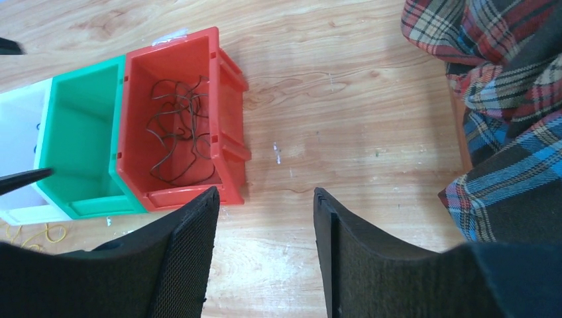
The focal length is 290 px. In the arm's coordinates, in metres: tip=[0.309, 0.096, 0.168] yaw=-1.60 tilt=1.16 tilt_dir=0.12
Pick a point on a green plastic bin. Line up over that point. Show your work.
Green plastic bin: pixel (81, 137)
Going straight down, the gripper lands at: (323, 214)
Error right in the image: about -0.313 m
Error up in the image: about 0.103 m
Image right, in the arm's axes = (cos(yaw), sin(yaw)) = (cos(-1.60), sin(-1.60)) = (-0.029, -1.000)
Image up, in the arm's axes = (-sin(yaw), cos(yaw)) = (1.000, -0.029)
Move = error right * image right + error up * image up = -0.313 * (-0.029, -1.000) + 0.103 * (1.000, -0.029) = (0.112, 0.310) m
Target = tip + move = (0.309, 0.096) + (0.112, 0.310) = (0.421, 0.406) m
Distance to move = sqrt(0.112^2 + 0.310^2) = 0.330 m
Lined up already (within 0.02 m)? 0.330 >= 0.02, so no
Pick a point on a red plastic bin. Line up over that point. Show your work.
Red plastic bin: pixel (188, 59)
Going straight down, the gripper lands at: (323, 214)
Error right in the image: about -0.138 m
Error up in the image: about 0.174 m
Image right, in the arm's axes = (cos(yaw), sin(yaw)) = (cos(-1.60), sin(-1.60)) = (-0.029, -1.000)
Image up, in the arm's axes = (-sin(yaw), cos(yaw)) = (1.000, -0.029)
Move = error right * image right + error up * image up = -0.138 * (-0.029, -1.000) + 0.174 * (1.000, -0.029) = (0.178, 0.133) m
Target = tip + move = (0.309, 0.096) + (0.178, 0.133) = (0.487, 0.229) m
Distance to move = sqrt(0.178^2 + 0.133^2) = 0.222 m
Lined up already (within 0.02 m)? 0.222 >= 0.02, so no
